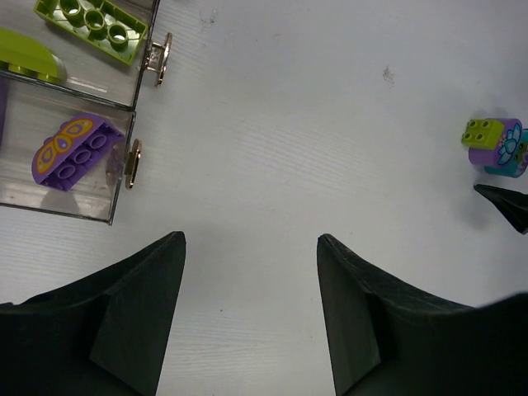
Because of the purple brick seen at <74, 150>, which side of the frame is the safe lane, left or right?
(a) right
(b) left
a
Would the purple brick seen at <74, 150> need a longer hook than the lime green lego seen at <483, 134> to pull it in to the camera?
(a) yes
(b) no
b
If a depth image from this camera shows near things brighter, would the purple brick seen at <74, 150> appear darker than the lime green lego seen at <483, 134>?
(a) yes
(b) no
b
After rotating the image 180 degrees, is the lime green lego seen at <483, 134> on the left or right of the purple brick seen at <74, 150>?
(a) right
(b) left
b
